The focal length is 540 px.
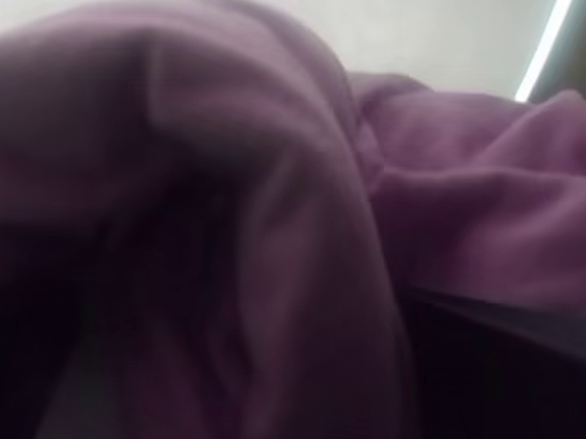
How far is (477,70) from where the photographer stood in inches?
20.74

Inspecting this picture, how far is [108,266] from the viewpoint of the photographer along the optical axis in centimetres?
10.0

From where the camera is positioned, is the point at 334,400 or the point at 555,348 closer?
the point at 555,348

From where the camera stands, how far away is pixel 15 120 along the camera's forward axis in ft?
0.255

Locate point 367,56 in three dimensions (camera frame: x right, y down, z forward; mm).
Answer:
(70, -148, 480)

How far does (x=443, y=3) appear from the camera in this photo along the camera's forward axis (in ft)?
1.489

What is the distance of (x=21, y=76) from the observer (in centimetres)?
7.6

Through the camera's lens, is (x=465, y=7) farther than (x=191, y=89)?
Yes

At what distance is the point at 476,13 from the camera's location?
469 millimetres

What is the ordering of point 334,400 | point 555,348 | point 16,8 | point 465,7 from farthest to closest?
point 465,7
point 16,8
point 334,400
point 555,348

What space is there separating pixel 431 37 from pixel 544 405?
0.470 m

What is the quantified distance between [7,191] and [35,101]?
0.054 feet

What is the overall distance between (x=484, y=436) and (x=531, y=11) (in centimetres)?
51.6

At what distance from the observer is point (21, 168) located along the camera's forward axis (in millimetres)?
81

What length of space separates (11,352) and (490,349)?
0.248 feet

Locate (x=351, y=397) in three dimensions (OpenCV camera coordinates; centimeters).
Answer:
(1.0, 3.0, 8.7)

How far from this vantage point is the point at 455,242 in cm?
11.0

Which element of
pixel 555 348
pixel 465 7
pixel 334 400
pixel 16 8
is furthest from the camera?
pixel 465 7

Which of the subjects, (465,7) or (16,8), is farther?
(465,7)

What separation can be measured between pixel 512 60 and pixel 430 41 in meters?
0.114

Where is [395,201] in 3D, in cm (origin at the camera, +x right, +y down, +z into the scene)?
(2.1, -0.3, 10.9)

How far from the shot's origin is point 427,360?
9.4 cm
